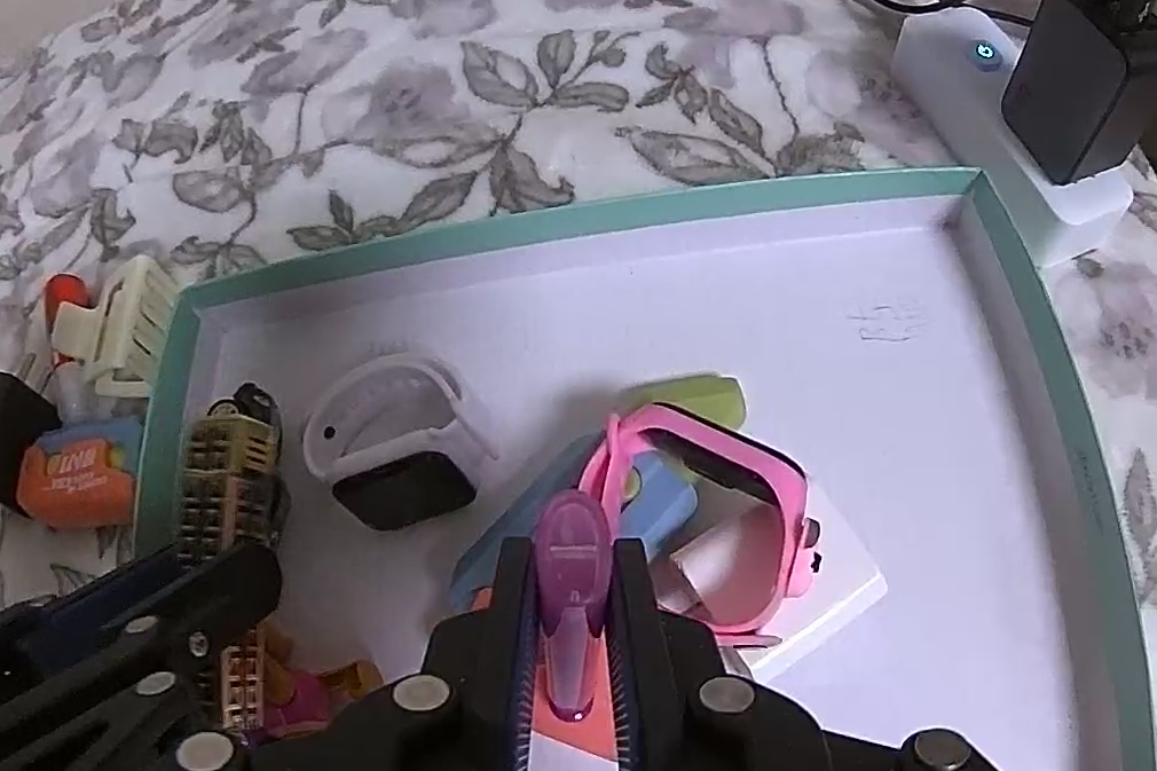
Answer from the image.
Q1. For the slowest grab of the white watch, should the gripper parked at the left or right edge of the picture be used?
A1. Right

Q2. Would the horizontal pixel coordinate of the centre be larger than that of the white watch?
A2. Yes

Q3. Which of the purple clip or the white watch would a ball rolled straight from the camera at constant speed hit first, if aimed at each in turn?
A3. The purple clip

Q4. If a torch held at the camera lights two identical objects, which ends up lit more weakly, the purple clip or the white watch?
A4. The white watch

